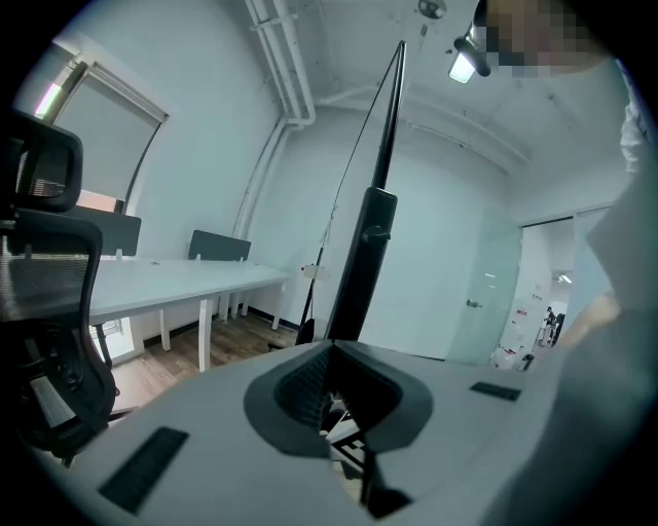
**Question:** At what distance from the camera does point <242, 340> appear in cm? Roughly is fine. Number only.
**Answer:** 142

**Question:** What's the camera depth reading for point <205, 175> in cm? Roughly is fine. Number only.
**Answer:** 105

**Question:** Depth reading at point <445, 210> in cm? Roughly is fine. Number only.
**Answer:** 176

